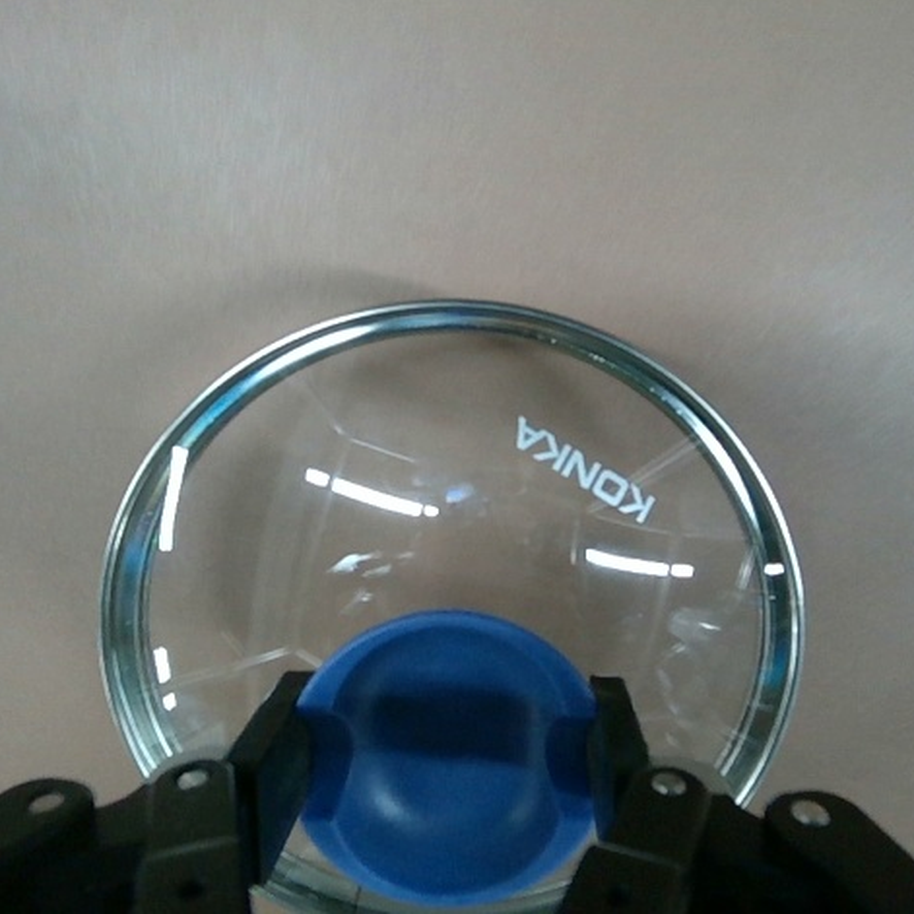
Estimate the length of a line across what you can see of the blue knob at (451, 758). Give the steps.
True size ≈ 5.0 cm
Edge pixels: (312, 762), (589, 756)
Size in pixels = √((589 - 312)² + (762 - 756)²) = 277 px
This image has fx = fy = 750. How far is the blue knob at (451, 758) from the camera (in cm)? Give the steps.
Distance from the camera = focal length · true size / size in pixels = 750 · 5.0 / 277 = 13.5 cm
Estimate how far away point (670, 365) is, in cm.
22.6
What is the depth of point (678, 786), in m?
0.11
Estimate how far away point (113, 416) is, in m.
0.22
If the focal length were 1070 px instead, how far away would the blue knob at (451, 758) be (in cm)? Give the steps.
Distance from the camera = focal length · true size / size in pixels = 1070 · 5.0 / 277 = 19.3 cm
